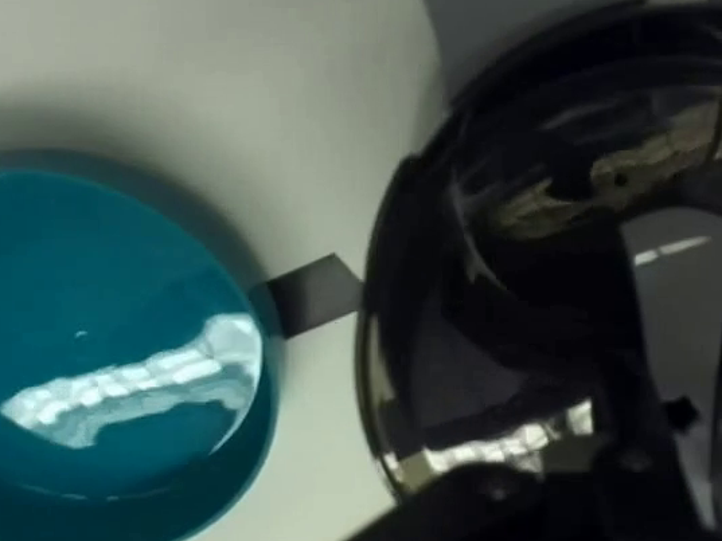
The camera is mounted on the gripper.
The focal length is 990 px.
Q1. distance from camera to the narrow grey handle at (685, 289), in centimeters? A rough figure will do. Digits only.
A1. 16

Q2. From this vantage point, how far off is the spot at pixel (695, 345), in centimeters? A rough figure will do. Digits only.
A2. 15

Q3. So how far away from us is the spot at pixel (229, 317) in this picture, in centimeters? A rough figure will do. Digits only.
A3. 27

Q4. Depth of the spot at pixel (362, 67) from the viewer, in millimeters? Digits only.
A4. 246

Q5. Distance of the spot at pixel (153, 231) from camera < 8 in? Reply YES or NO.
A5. NO

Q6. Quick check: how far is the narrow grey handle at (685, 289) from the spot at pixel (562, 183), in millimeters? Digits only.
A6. 30

